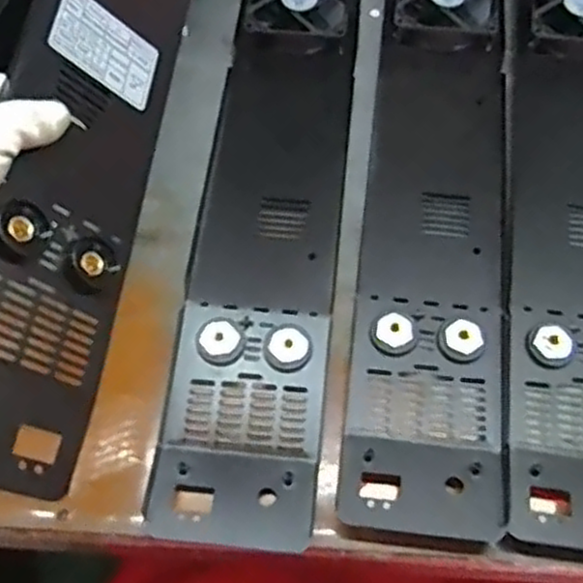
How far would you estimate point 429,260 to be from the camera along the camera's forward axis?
0.50 m

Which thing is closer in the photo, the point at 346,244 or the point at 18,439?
the point at 18,439

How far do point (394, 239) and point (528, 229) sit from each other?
0.09 meters

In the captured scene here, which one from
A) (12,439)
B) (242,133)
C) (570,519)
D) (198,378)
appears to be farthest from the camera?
(242,133)

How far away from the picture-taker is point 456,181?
1.743ft

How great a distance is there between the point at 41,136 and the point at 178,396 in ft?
0.58

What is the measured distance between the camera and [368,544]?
1.401 feet

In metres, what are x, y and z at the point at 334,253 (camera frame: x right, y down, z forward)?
(0.029, -0.026, 0.501)

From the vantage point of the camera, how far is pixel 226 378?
464 mm

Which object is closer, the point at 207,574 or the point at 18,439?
the point at 18,439

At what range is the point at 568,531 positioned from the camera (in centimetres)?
41.5

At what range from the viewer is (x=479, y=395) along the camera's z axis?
456mm

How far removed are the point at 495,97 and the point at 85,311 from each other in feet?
1.16

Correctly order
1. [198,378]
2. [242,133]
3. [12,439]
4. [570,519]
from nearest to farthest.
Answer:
[12,439] → [570,519] → [198,378] → [242,133]

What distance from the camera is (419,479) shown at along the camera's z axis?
0.43 meters

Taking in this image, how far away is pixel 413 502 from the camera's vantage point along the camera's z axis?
1.404 feet

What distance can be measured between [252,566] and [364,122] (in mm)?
343

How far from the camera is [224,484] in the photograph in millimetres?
438

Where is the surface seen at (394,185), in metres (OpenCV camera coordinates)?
(0.075, -0.076, 0.528)

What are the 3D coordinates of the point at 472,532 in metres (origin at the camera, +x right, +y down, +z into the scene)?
(0.103, 0.137, 0.418)

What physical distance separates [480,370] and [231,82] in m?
0.29

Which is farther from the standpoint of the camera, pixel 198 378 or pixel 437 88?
pixel 437 88

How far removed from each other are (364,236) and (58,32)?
0.758 feet
